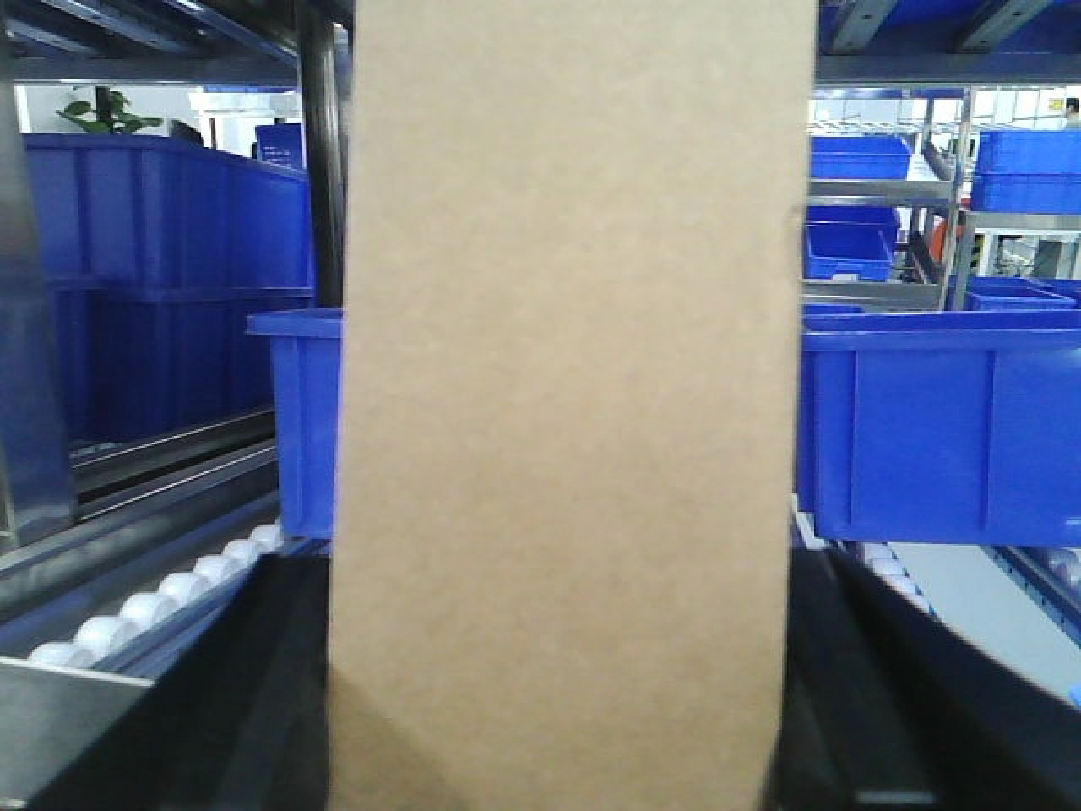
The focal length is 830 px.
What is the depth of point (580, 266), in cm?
8.5
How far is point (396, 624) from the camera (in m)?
0.088
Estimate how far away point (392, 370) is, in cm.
8.7
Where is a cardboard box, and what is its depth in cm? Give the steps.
Pixel: (566, 408)
Edges: (344, 395), (794, 414)
Size in the image = √((794 - 344)² + (414 - 395)²) = 450 px
True size ≈ 4.7 cm
Depth = focal length × true size / size in the image = 830 × 4.7 / 450 = 8.7 cm
